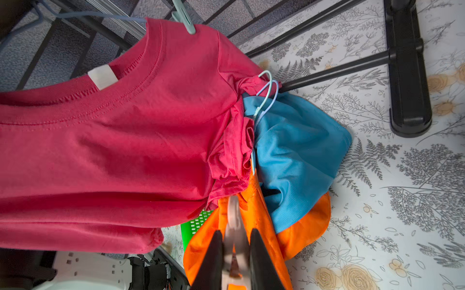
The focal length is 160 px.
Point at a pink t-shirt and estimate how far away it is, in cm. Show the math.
Location: (120, 140)
Endpoints: (132, 252), (134, 45)
Size in the image = √((134 - 132)² + (252 - 45)²) = 207 px
Physical size ≈ 30.4 cm
Depth = focal length × physical size / size in the image = 160 × 30.4 / 207 = 23.5 cm
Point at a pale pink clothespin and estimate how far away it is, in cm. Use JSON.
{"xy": [233, 218], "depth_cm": 9.0}
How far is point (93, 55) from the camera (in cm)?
59.7
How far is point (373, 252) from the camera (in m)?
0.225
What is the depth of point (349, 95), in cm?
30.7
